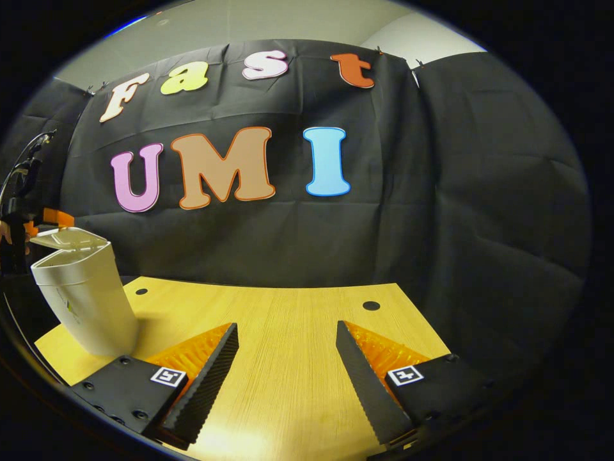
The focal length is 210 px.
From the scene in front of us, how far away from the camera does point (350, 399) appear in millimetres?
244

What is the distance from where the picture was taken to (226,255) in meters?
0.74

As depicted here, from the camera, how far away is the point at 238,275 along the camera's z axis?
757 mm

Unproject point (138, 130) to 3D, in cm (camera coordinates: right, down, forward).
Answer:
(-69.8, -52.8, 59.1)

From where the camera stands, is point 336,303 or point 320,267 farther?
point 320,267

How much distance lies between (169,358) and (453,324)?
1.01 metres

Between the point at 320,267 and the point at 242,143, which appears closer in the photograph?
the point at 242,143

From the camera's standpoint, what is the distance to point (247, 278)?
763 millimetres

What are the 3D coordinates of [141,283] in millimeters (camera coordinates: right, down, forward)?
(-692, 235, 652)

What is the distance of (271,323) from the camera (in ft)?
1.64

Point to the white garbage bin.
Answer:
[87,300]

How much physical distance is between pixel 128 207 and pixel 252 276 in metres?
0.65

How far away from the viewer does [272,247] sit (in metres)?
0.75

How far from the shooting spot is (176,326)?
42.2 centimetres

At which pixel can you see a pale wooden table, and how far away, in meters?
(288,332), 0.461 meters

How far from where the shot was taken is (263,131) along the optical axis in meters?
0.67

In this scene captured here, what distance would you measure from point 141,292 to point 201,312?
327 millimetres

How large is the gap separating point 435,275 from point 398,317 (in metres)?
0.42
